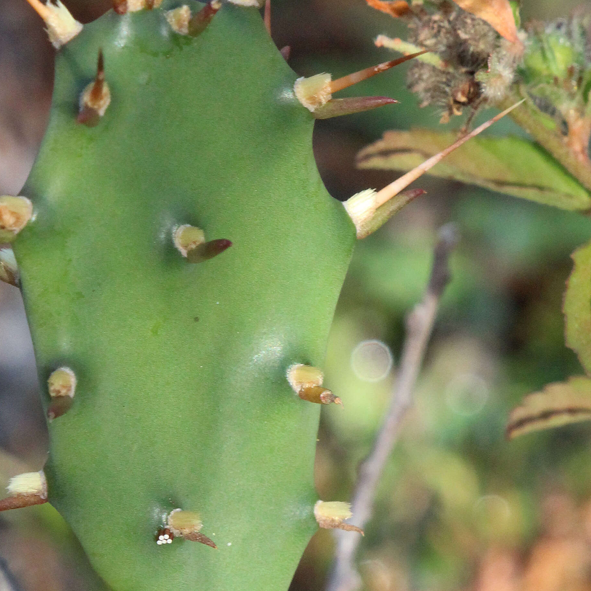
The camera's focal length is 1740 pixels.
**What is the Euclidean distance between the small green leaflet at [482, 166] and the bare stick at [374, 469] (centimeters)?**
~5.1 centimeters.

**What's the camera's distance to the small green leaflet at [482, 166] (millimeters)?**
~216 millimeters.

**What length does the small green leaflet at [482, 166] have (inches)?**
~1.1 inches.

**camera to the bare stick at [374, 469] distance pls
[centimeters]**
~24.8 centimeters.

